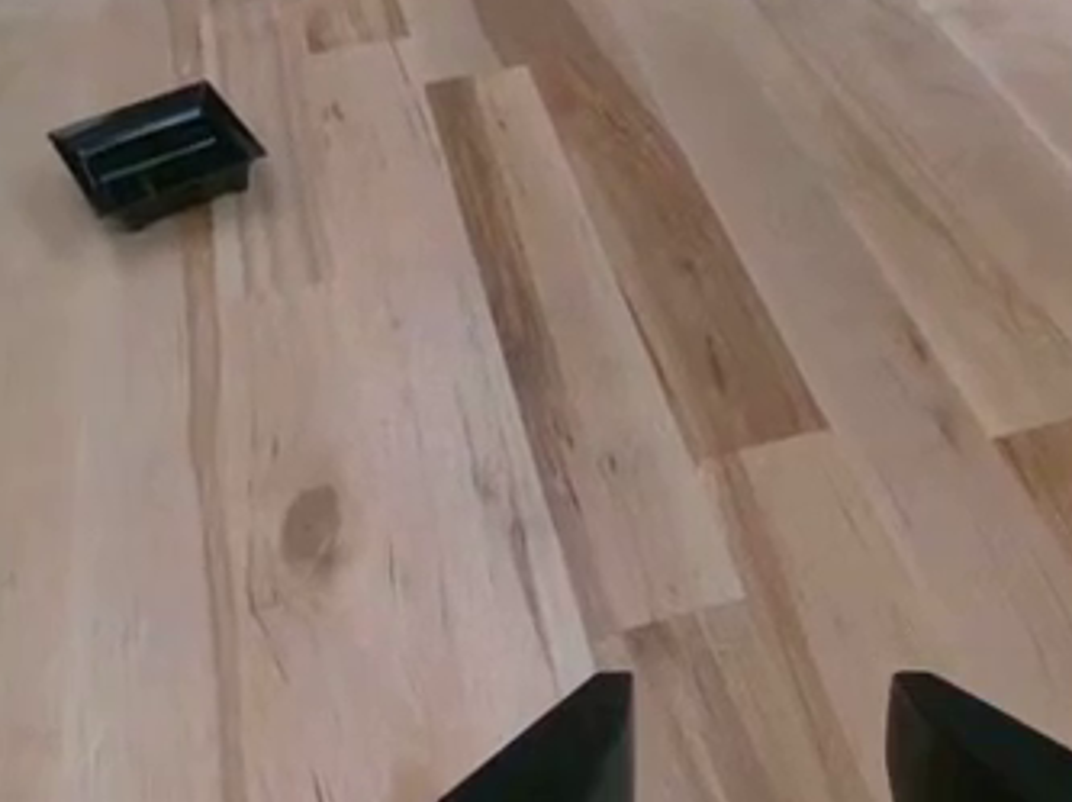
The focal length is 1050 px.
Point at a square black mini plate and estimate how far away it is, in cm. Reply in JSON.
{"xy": [159, 156], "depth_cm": 38.1}
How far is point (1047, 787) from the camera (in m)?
0.077
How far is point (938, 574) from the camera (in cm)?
28.2
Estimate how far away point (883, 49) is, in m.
0.441
